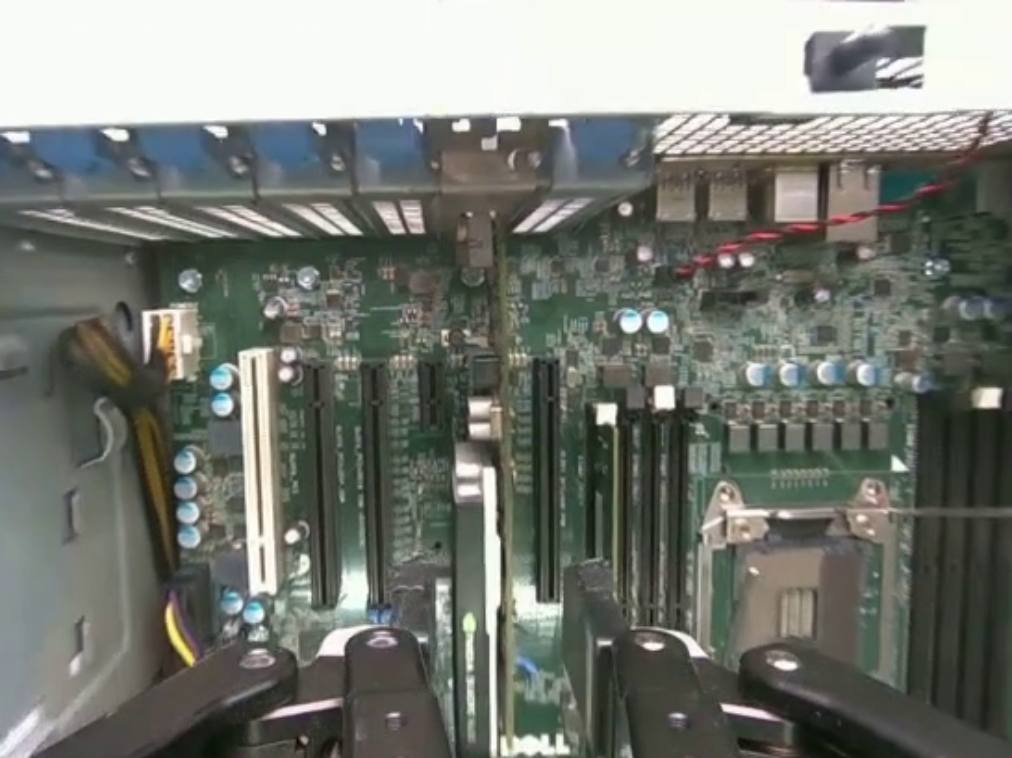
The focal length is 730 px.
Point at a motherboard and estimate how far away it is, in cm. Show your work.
Position in the image: (416, 430)
Edge pixels: (180, 534), (920, 433)
Apparent size = sqrt((920 - 180)^2 + (534 - 433)^2) = 747 px
Real size ≈ 27.5 cm
Distance = focal length * real size / apparent size = 730 * 27.5 / 747 = 26.9 cm
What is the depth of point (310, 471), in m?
0.265
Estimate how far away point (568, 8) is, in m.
0.109
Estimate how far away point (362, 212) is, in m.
0.182
